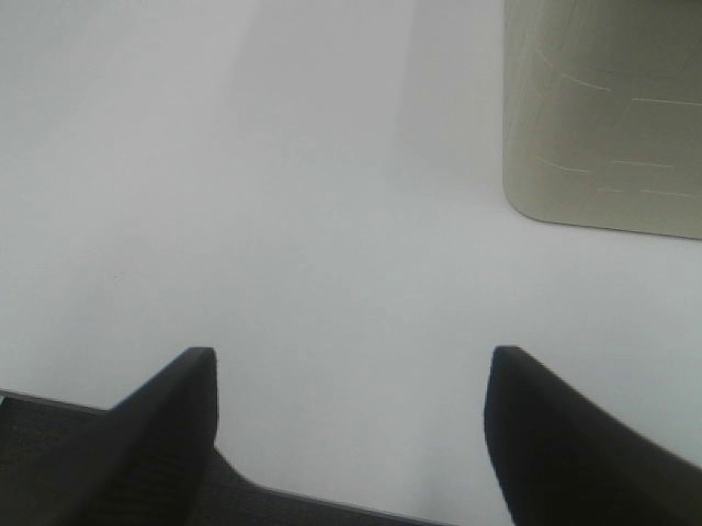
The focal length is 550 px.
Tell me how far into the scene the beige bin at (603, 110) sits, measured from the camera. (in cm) Roughly 30.0 cm
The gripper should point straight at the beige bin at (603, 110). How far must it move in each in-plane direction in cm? Right 14.1 cm / up 3.3 cm
